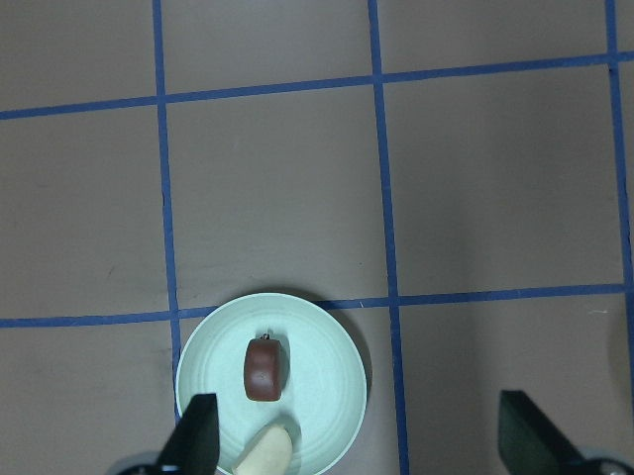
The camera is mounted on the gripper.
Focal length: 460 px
the cream bun @ (265, 454) left-right relation to gripper: left
the brown bun @ (264, 368) observed depth: 0.462 m
approach-axis distance from the jaw tips to the cream bun @ (265, 454): 0.282 m
TCP vertical move in camera frame for the cream bun @ (265, 454): down
